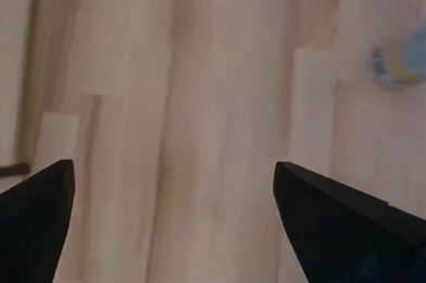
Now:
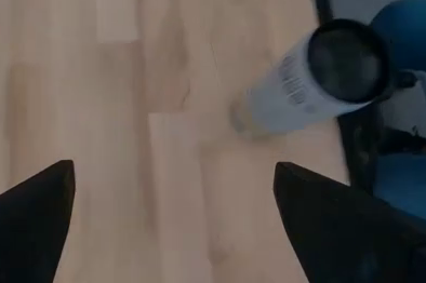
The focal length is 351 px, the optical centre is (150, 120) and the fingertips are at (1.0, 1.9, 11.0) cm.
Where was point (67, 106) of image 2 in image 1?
[224, 31]
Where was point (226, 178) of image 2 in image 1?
[356, 117]
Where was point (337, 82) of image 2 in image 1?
out of view
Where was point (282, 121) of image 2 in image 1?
out of view
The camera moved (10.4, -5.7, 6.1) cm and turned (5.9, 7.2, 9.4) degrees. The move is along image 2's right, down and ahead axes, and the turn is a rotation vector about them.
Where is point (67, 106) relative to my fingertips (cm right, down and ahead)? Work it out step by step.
Match in image 1: (224, 31)
Lens distortion: small
Corrected for the turn = (224, 31) rotated by (-5.9, -7.2, -9.4) degrees = (166, 63)
Disparity in x = 166 − 67 = 99 px
Pixels from centre = 166 − 150 = 16 px
Depth = (focal length × move right − pixels from centre × move ahead) ÷ disparity = (351 × 10.4 − 16 × 6.1) ÷ 99 = (3650.4 − 97.6) ÷ 99 = 3552.8 ÷ 99 = 35.9 cm
Right of the camera = (x − centre x) × depth ÷ focal length = (67 − 150) × 35.9 ÷ 351 = -8.5 cm
Down from the camera = (y − centre y) × depth ÷ focal length = (106 − 120) × 35.9 ÷ 351 = -1.4 cm
Offset = (right, down, depth) − fingertips = (-8.5, -1.4, 35.9) − (1.0, 1.9, 11.0) = (-9.5, -3.3, 24.9) cm
Between the fingers? no
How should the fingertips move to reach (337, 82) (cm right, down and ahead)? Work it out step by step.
Match in image 1: out of view, so can't triangulate
Estimated depth ≈ 21.8 cm
Right of the camera = (x − centre x) × depth ÷ focal length = (337 − 150) × 21.8 ÷ 351 = 11.6 cm
Down from the camera = (y − centre y) × depth ÷ focal length = (82 − 120) × 21.8 ÷ 351 = -2.4 cm
Offset = (right, down, depth) − fingertips = (11.6, -2.4, 21.8) − (1.0, 1.9, 11.0) = (10.6, -4.3, 10.8) cm
Between the fingers? no
